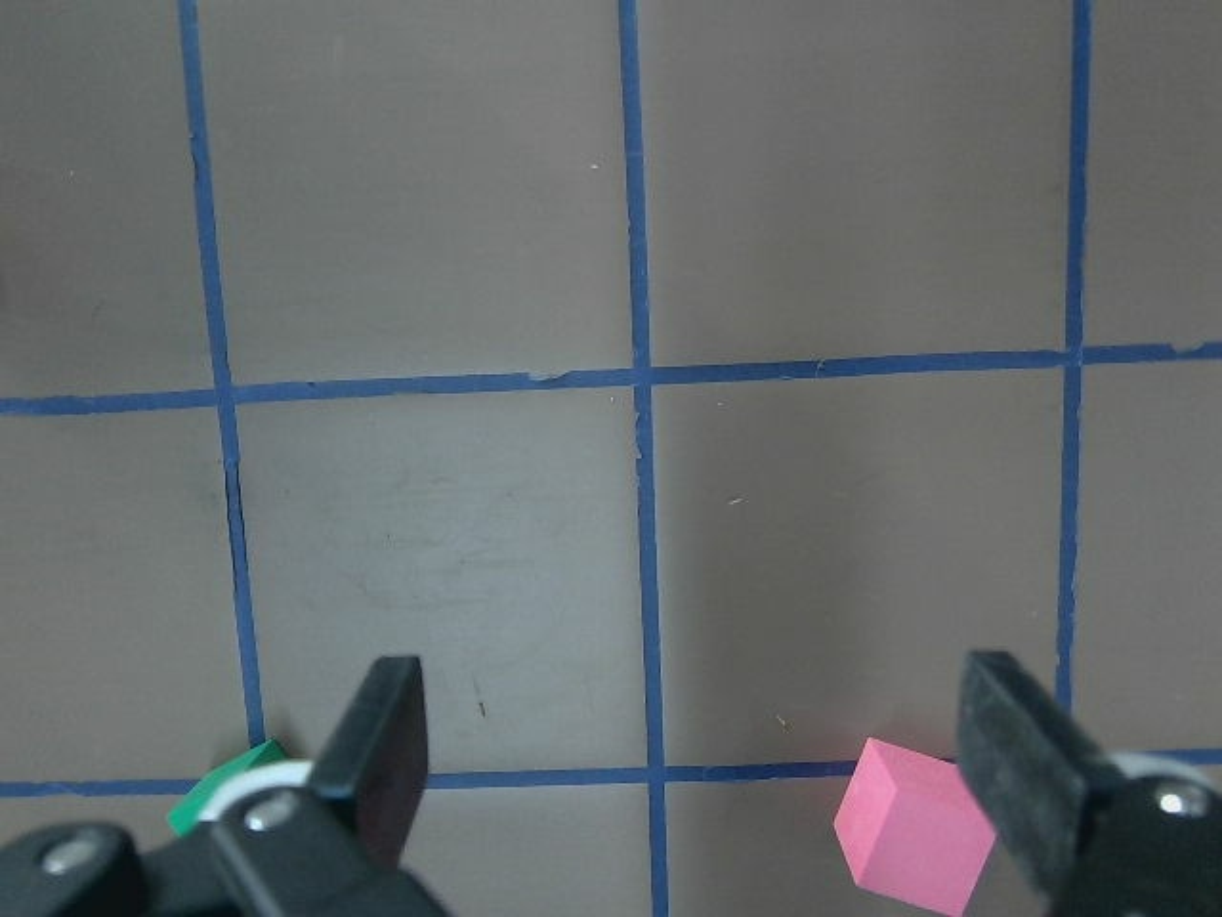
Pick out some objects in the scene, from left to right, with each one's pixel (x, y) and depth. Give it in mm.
1. green block: [182, 818]; 492 mm
2. pink cube: [907, 826]; 463 mm

